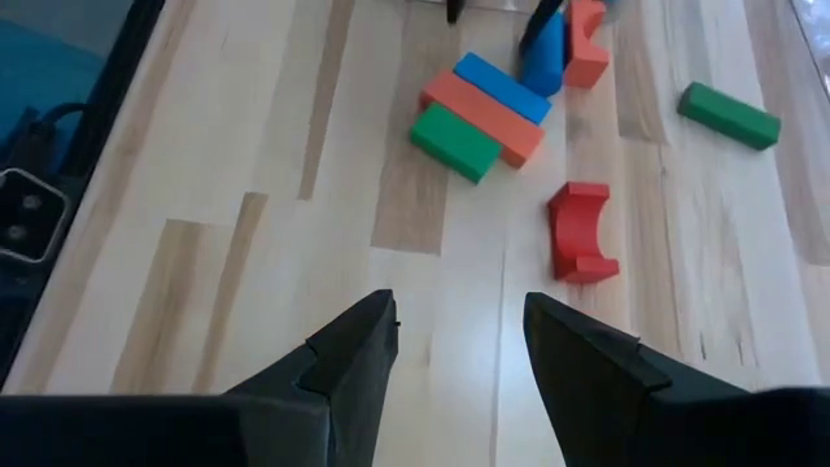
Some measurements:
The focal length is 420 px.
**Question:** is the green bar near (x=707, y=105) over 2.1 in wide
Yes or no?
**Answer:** no

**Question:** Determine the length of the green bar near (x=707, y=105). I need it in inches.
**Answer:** 3.1 in

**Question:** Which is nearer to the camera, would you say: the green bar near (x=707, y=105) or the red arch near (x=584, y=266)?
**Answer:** the red arch

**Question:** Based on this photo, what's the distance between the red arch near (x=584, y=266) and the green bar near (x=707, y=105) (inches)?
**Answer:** 7.4 in

